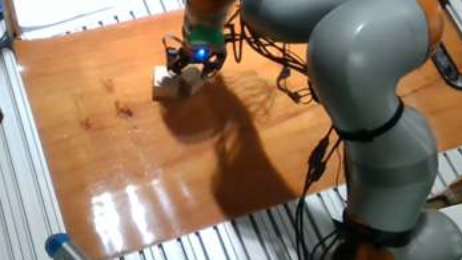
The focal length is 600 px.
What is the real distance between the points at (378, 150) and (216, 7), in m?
0.45
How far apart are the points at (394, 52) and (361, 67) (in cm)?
5.1
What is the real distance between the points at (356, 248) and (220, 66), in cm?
60.3
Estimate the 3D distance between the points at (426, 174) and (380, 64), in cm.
20.5
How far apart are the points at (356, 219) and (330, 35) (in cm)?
31.1
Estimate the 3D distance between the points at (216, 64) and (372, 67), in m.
0.65
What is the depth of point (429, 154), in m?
0.90
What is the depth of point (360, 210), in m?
0.95
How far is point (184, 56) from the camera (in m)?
1.39
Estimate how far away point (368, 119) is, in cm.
85.2
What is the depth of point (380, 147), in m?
0.88
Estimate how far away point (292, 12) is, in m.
0.95
